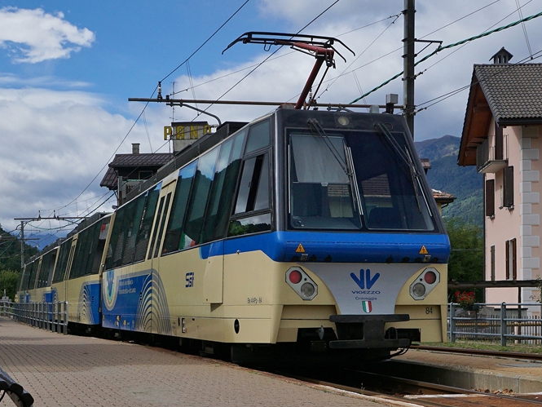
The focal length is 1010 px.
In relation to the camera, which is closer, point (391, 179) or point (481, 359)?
point (391, 179)

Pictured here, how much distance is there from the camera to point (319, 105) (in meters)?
17.7

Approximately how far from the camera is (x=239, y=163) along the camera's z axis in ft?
43.6

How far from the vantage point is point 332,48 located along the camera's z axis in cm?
1657

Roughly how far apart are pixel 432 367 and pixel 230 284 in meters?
3.03

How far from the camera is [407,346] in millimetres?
12500

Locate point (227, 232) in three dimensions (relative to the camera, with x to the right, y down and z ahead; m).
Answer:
(-0.57, 0.37, 13.22)

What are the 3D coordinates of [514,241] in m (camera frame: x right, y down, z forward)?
(8.95, 1.39, 37.76)

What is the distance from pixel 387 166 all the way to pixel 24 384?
5.23 meters

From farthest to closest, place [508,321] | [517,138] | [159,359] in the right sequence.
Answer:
[517,138]
[508,321]
[159,359]

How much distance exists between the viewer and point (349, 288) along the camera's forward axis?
39.9 ft

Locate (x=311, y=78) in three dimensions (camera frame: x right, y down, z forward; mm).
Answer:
(644, -1984, 16218)

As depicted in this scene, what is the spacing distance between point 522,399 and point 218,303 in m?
4.30

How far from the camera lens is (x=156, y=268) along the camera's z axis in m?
17.4

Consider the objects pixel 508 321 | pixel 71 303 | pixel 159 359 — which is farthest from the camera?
pixel 71 303

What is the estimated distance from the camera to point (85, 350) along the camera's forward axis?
19129mm

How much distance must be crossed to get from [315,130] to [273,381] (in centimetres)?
318

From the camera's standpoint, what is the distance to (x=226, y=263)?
517 inches

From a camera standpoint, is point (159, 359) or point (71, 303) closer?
point (159, 359)

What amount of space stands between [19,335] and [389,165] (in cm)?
1969

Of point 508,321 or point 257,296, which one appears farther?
point 508,321

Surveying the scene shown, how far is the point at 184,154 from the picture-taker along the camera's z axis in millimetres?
16680

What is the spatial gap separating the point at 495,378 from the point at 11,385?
29.1ft
